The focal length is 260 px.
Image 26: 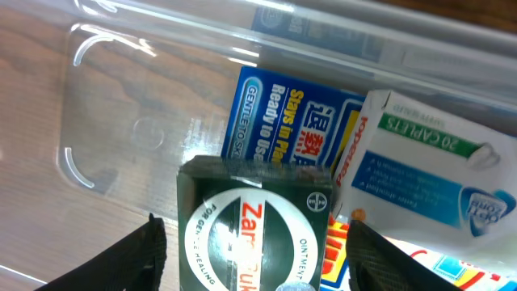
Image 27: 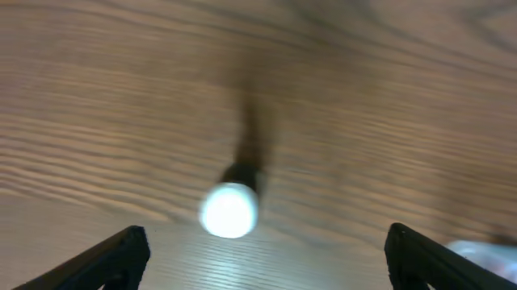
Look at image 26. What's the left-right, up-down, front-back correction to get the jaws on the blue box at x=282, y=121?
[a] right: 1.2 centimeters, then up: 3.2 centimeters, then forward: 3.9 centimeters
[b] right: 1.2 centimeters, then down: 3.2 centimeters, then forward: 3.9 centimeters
a

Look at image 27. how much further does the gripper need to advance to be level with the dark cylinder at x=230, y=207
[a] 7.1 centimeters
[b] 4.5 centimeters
b

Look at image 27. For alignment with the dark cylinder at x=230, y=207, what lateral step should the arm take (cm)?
Left: 1.6 centimeters.

